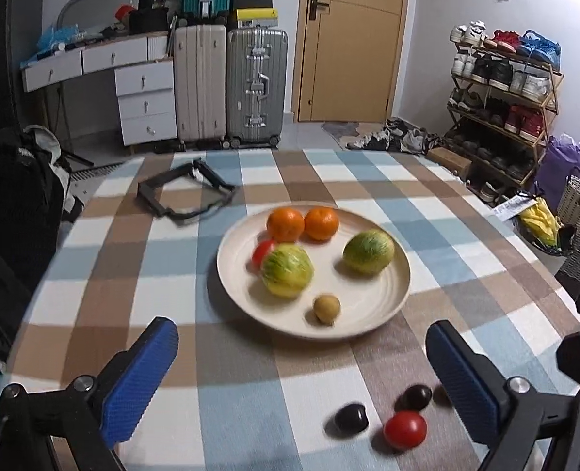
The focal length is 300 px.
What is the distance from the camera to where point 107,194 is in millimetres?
486

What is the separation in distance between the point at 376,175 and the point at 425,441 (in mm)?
516

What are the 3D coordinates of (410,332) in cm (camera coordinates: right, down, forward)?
(13.0, 10.5, 29.2)

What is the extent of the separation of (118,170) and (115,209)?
179mm

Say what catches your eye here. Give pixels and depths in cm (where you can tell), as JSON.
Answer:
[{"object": "shoe rack", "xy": [504, 95], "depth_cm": 136.7}, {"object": "cream plate", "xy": [382, 303], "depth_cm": 31.4}, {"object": "red tomato", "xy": [262, 252]}, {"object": "small kiwi", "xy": [327, 309], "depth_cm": 28.4}]

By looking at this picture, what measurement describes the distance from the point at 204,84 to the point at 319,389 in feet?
6.18

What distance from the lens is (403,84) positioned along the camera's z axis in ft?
8.26

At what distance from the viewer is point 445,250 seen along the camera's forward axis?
0.41 meters

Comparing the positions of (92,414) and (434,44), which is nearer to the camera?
(92,414)

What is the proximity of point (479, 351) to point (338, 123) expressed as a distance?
265.9 centimetres

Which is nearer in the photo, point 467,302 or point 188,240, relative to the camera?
point 467,302

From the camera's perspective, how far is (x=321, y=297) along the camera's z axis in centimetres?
29.2

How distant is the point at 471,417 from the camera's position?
0.06m

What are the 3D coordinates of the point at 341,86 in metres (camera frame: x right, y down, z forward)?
(0.452, -1.338, 2.403)

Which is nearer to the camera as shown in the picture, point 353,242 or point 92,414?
point 92,414

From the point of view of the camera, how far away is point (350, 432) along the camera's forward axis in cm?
19.4

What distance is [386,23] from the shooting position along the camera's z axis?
6.750 ft

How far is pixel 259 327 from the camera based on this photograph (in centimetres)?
29.2
